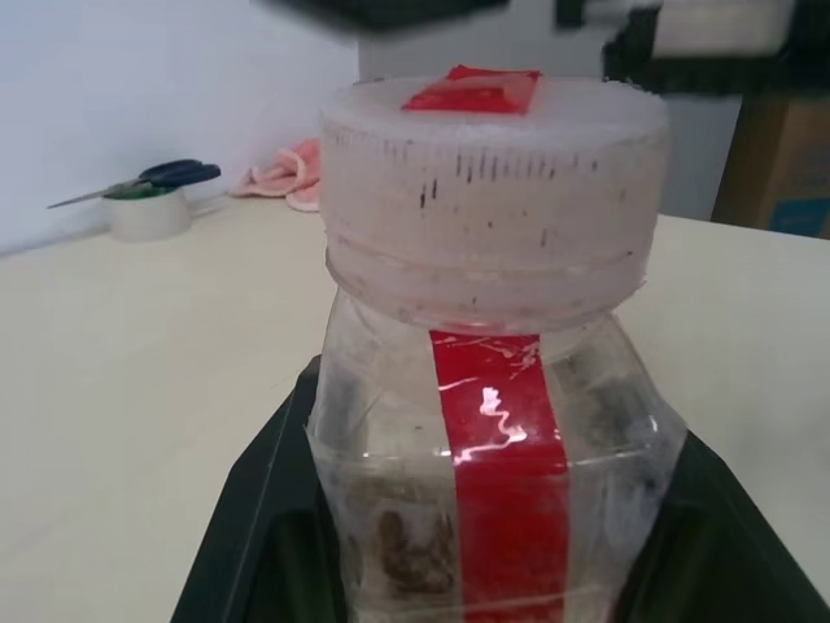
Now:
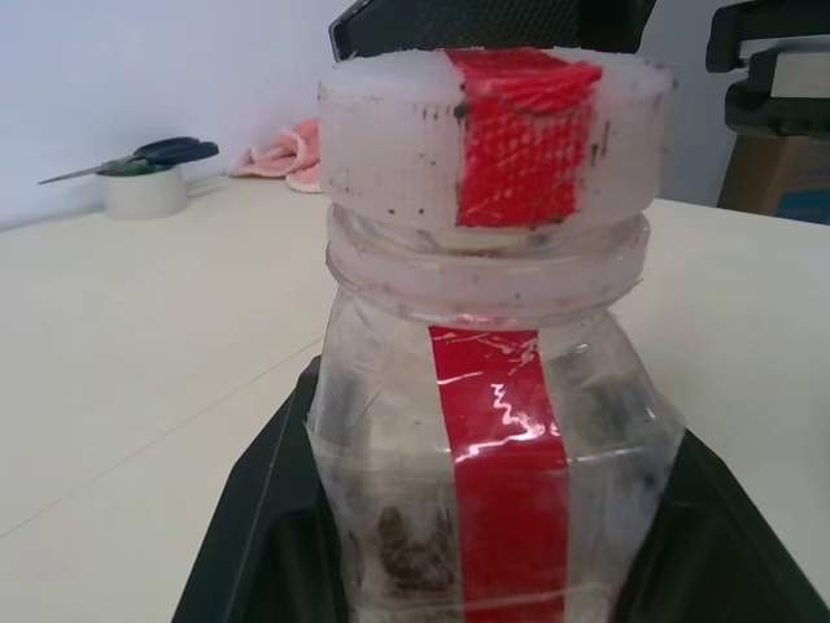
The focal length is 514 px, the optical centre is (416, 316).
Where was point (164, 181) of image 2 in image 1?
[167, 202]
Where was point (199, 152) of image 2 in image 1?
[202, 175]
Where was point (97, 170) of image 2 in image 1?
[104, 194]
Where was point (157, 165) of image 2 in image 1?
[161, 187]
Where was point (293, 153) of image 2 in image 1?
[293, 173]
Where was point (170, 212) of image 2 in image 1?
[174, 233]
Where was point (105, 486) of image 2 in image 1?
[113, 503]
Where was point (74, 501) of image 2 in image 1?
[83, 518]
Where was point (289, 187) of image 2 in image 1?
[290, 206]
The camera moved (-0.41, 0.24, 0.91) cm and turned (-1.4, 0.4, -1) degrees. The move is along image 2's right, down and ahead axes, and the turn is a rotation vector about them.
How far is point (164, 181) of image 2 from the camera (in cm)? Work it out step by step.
In image 1: (167, 202)
Lens distortion: small
Without the rotation = (167, 202) rotated by (1.4, -0.4, 1) degrees = (163, 184)
Shift in y = 184 − 181 = 3 px, too small to triangulate
Depth ≈ 54.2 cm
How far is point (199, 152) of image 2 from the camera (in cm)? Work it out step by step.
In image 1: (202, 175)
Lens distortion: small
Without the rotation = (202, 175) rotated by (1.4, -0.4, 1) degrees = (199, 157)
Shift in y = 157 − 152 = 5 px, too small to triangulate
Depth ≈ 58.5 cm
